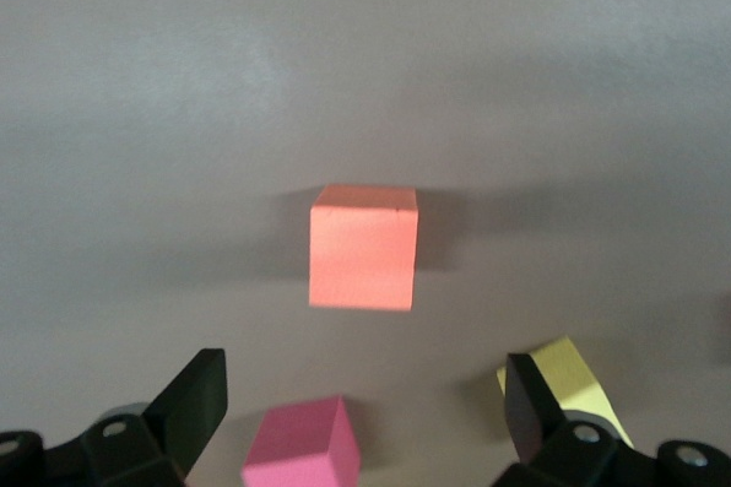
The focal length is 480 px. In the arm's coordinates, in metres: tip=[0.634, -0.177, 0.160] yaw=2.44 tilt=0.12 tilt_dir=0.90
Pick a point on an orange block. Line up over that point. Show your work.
Orange block: at (363, 247)
Spot straight below the gripper: (377, 267)
Offset right in the picture ~ -0.007 m
Offset up in the picture ~ 0.013 m
Picture right, in the arm's axes = (cos(yaw), sin(yaw)) = (cos(2.44), sin(2.44)) = (-0.764, 0.645)
Picture up, in the arm's axes = (-sin(yaw), cos(yaw)) = (-0.645, -0.764)
Move = offset right * picture right + offset up * picture up = -0.007 * (-0.764, 0.645) + 0.013 * (-0.645, -0.764) = (-0.003, -0.014) m
Target = tip + move = (0.634, -0.177) + (-0.003, -0.014) = (0.631, -0.191) m
Distance to move = sqrt((-0.003)**2 + (-0.014)**2) = 0.014 m
Lined up before the move (within 0.02 m)? 0.014 < 0.02, so yes
